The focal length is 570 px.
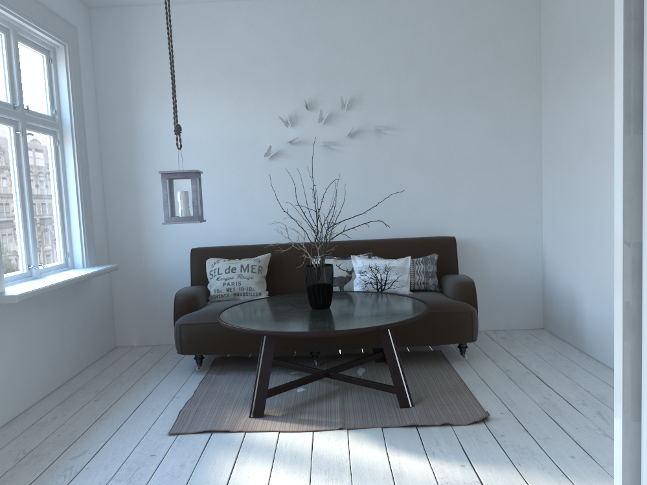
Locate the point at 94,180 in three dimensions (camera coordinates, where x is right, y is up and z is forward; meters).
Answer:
(-1.84, 0.50, 4.62)

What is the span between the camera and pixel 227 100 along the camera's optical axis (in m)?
4.75

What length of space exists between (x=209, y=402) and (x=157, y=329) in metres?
1.70

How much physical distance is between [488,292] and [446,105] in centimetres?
160

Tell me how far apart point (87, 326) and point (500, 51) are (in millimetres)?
3928

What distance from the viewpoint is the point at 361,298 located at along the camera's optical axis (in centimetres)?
385

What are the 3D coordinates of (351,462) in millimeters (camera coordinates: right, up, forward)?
(127, -979, 2534)

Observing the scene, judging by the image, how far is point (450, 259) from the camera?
4.57 metres

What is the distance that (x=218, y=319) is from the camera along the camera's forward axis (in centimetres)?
335

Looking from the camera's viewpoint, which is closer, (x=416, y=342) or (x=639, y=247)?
(x=639, y=247)

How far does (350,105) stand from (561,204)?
1835mm

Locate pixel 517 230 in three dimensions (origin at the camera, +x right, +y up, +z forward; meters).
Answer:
(1.63, 0.10, 4.82)

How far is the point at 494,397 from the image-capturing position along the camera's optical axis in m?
3.28

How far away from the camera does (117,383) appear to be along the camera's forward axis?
12.6 ft

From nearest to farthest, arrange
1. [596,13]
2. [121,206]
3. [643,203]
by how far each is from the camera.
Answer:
1. [643,203]
2. [596,13]
3. [121,206]

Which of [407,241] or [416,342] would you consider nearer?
[416,342]

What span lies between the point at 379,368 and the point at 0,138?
110 inches

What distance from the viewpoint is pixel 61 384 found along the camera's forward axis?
12.7 ft

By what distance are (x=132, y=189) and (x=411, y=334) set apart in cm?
261

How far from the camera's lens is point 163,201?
11.3 ft

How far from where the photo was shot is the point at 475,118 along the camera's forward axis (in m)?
4.75

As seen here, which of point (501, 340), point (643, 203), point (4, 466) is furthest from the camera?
point (501, 340)

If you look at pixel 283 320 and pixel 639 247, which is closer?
pixel 639 247
